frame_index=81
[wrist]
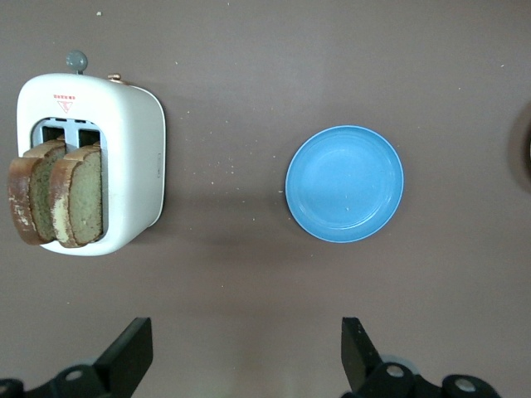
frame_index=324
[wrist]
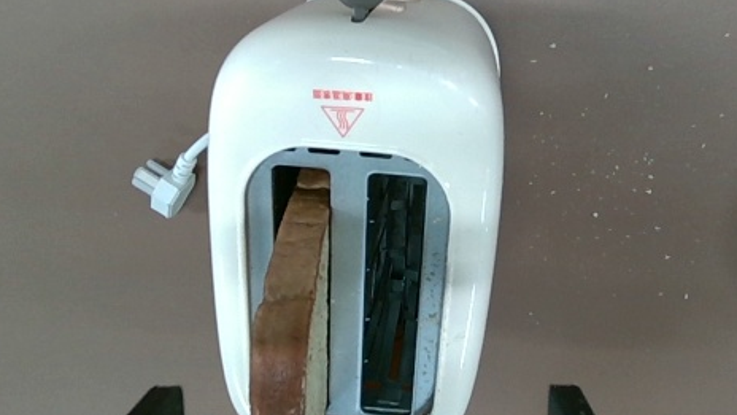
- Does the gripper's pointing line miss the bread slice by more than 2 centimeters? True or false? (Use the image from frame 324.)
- True
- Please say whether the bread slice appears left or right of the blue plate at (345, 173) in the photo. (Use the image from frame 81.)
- Left
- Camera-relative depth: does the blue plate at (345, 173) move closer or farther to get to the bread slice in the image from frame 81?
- Closer
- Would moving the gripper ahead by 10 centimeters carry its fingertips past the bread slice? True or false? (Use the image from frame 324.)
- True
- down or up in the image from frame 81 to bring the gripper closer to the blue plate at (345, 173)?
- Up
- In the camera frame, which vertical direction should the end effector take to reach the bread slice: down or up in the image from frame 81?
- Up
